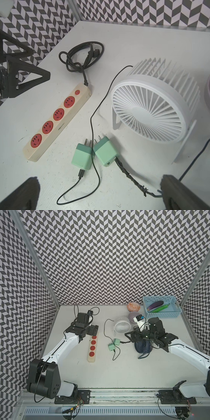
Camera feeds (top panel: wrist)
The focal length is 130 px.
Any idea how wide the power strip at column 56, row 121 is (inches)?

2.0 inches

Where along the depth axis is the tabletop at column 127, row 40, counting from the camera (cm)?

43.8 centimetres

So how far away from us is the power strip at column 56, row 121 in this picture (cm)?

35.5 centimetres

